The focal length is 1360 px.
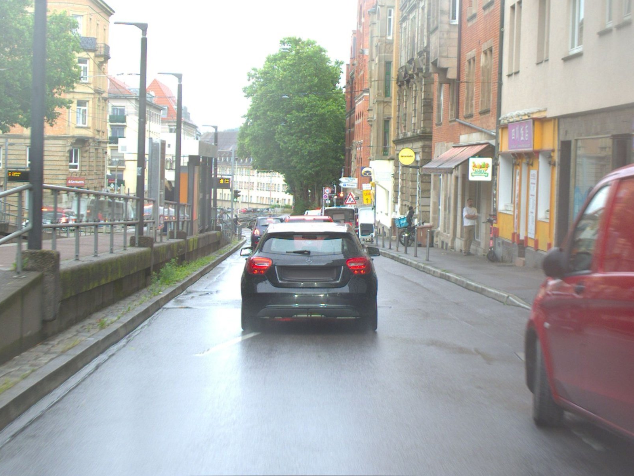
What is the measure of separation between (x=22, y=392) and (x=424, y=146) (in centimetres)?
5686

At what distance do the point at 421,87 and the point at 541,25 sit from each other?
114 ft

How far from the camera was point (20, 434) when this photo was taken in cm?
910

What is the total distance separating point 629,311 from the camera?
7.53 m

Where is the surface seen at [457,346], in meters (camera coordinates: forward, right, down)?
(15.48, 1.60, 1.23)

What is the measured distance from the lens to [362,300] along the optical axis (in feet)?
55.0

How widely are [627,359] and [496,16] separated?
37.9 m

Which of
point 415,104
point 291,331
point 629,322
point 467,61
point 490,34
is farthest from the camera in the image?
point 415,104

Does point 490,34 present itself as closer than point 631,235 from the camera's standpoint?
No

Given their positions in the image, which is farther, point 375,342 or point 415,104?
point 415,104

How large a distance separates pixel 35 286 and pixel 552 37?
79.0 ft

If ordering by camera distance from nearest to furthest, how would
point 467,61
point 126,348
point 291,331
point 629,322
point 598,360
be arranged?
1. point 629,322
2. point 598,360
3. point 126,348
4. point 291,331
5. point 467,61

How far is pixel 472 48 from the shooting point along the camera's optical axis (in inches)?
1954

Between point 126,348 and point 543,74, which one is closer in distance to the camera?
point 126,348

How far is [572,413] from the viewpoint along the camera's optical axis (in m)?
9.51

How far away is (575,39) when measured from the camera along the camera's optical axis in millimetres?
29812

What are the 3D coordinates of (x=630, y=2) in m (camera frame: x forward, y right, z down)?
(25.14, 5.78, -4.31)

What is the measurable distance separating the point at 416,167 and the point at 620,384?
6365cm

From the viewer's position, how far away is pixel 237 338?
1647cm

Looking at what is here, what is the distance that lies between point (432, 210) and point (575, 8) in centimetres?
2837

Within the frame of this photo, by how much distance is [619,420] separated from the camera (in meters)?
7.85

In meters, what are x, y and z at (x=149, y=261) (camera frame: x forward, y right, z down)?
(22.14, -2.73, 0.38)

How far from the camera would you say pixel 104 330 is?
1544 centimetres
